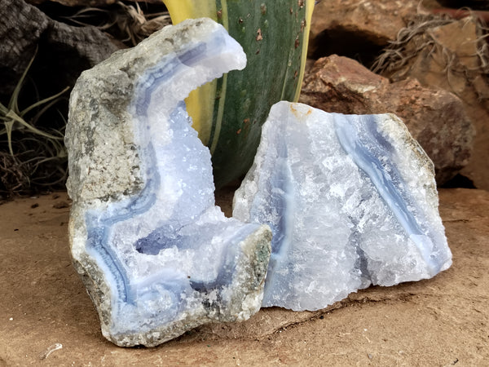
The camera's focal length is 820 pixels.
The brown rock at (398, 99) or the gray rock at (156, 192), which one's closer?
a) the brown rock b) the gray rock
b
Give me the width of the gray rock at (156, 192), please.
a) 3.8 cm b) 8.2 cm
b
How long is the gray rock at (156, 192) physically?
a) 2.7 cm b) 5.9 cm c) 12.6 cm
c
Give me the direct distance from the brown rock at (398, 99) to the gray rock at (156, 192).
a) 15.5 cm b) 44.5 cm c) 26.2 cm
c
